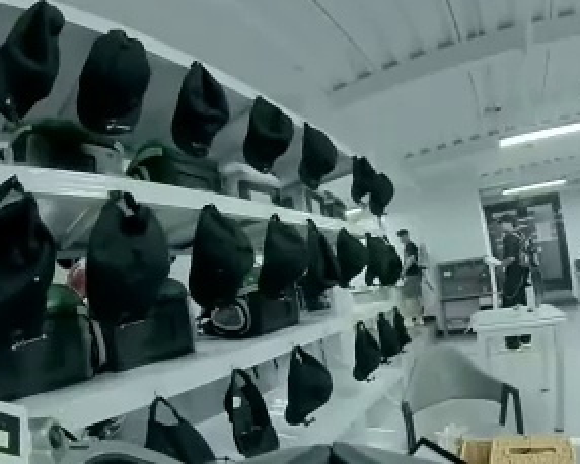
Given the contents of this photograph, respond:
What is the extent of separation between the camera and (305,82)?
2555 millimetres

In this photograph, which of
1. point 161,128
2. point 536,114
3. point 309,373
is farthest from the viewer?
point 536,114

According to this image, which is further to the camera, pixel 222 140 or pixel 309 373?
pixel 222 140

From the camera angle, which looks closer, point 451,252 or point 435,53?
point 435,53

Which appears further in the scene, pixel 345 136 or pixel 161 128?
pixel 345 136

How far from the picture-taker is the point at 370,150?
3.770 m

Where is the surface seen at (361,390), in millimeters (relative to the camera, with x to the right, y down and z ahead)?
(358, 799, 1381)

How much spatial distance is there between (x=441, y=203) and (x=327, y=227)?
3967 mm

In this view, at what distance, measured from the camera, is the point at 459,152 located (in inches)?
147.75

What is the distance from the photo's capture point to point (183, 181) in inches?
37.20

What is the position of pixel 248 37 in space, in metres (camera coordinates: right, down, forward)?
(-0.300, -1.325, 2.001)

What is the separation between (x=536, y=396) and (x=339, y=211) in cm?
222.3

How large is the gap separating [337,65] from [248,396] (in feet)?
8.122

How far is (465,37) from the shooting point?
78.63 inches

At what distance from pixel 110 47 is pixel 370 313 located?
135.6 cm

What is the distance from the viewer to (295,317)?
119.3 cm

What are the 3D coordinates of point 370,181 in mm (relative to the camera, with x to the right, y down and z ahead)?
(401, -266, 1542)

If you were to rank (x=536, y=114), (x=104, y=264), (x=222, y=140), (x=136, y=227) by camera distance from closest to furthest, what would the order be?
(x=104, y=264) < (x=136, y=227) < (x=222, y=140) < (x=536, y=114)

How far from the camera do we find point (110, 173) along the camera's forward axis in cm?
77.1

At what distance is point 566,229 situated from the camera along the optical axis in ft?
12.489

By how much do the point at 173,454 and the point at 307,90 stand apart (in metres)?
2.781

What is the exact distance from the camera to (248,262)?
725 millimetres

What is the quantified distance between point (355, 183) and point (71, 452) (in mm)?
1506
